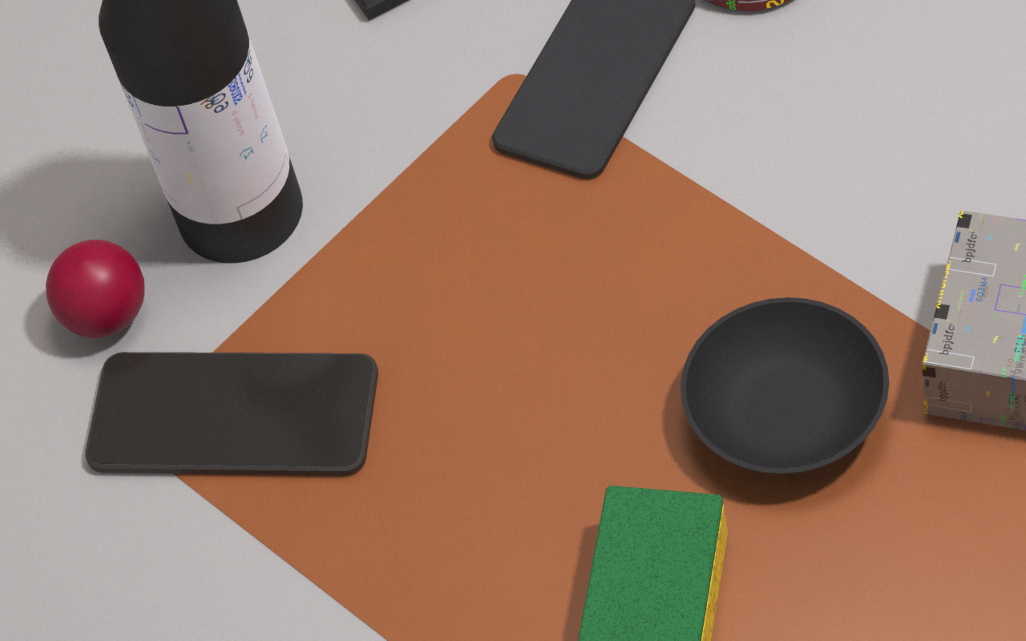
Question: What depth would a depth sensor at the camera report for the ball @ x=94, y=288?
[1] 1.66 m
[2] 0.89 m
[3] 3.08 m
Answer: 1

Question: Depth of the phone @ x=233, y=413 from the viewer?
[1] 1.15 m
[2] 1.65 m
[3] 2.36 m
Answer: 2

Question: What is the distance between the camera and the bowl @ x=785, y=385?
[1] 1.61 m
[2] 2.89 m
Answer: 1

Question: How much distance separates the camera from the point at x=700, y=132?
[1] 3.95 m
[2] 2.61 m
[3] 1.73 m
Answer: 3

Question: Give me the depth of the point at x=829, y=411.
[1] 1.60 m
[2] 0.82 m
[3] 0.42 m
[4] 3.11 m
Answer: 1

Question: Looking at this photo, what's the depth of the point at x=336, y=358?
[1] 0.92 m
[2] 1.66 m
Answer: 2

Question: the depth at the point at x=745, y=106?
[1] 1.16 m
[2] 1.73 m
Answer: 2

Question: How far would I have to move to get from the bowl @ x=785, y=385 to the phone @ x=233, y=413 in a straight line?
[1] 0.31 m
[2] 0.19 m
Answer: 1

